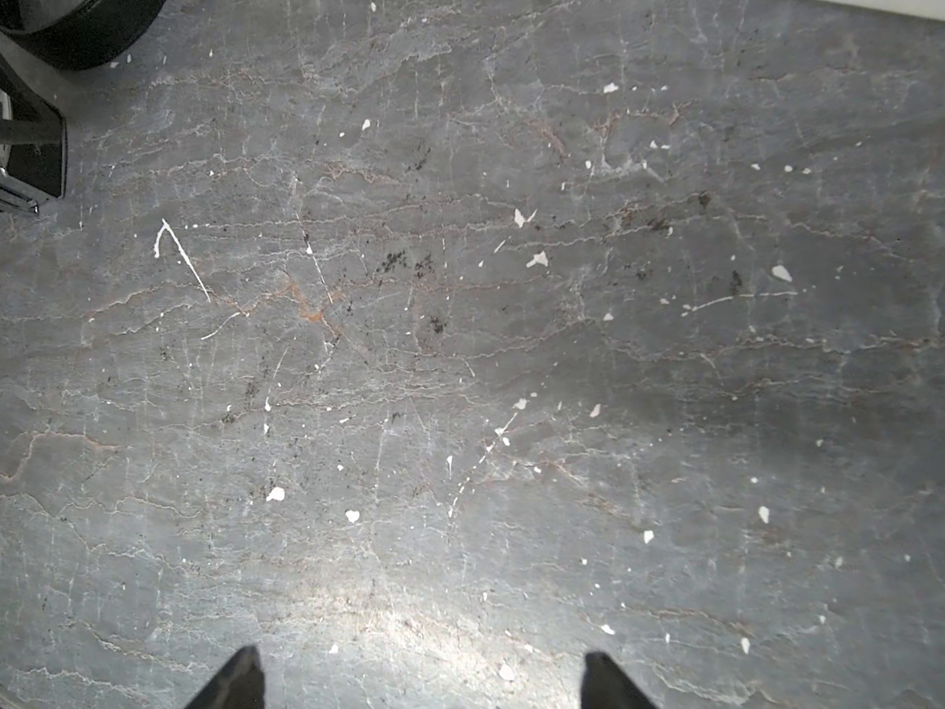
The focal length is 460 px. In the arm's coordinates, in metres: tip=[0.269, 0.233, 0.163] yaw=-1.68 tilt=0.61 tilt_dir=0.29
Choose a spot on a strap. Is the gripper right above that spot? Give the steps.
Strap: at (85, 39)
Going straight down, the gripper lands at: (510, 542)
Gap right in the picture ≈ -0.287 m
Gap up in the picture ≈ 0.310 m
Picture right, in the arm's axes = (cos(yaw), sin(yaw)) = (cos(-1.68), sin(-1.68)) = (-0.109, -0.994)
Picture up, in the arm's axes = (-sin(yaw), cos(yaw)) = (0.994, -0.109)
Move = gap right * picture right + gap up * picture up = -0.287 * (-0.109, -0.994) + 0.310 * (0.994, -0.109) = (0.339, 0.251) m
New position = tip + move = (0.269, 0.233) + (0.339, 0.251) = (0.608, 0.484) m
Distance to move = sqrt(0.339^2 + 0.251^2) = 0.422 m
Lined up (within 0.02 m)? 0.422 >= 0.02, so no
